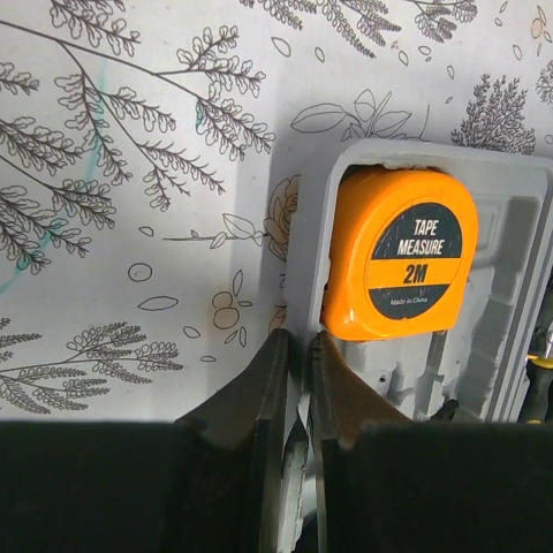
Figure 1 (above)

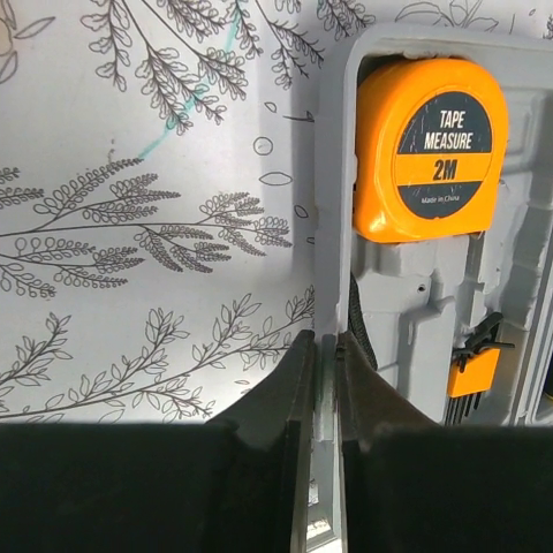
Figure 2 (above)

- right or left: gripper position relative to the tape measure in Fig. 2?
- Left
